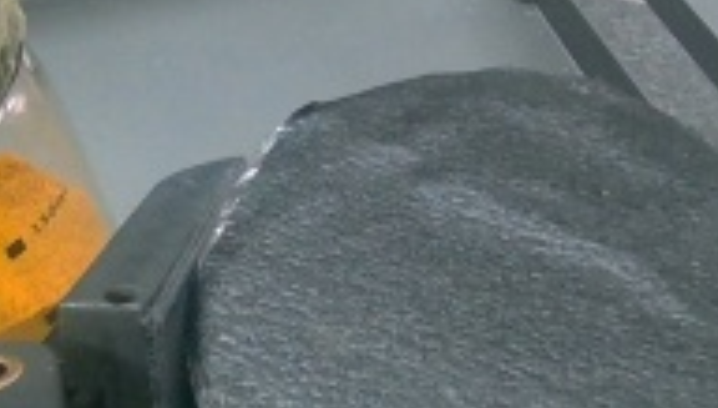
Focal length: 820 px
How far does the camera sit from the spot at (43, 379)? roughly 6.7 cm
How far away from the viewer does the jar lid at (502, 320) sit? roughly 7.3 cm
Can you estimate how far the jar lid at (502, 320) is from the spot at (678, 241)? roughly 1.9 cm
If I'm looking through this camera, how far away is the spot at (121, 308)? roughly 7.2 cm
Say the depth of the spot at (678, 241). roughly 7.6 cm
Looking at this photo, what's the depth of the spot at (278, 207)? roughly 8.1 cm
